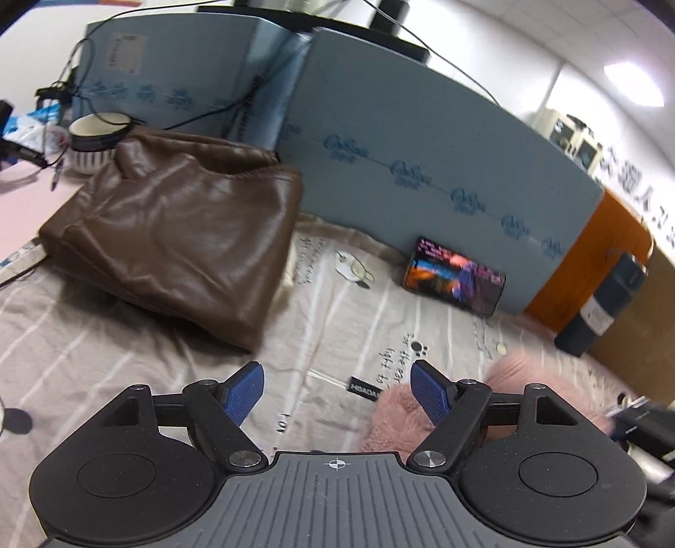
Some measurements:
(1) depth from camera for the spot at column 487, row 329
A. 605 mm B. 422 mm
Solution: B.
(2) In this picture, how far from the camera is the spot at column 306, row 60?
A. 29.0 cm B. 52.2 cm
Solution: A.
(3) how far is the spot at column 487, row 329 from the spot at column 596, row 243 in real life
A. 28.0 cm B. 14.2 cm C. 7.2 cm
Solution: A.
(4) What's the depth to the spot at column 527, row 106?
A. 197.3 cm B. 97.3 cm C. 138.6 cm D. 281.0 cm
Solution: D.
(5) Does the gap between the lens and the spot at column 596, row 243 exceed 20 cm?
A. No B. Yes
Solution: B.
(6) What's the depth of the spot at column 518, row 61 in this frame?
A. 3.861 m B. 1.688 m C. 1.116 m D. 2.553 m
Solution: D.
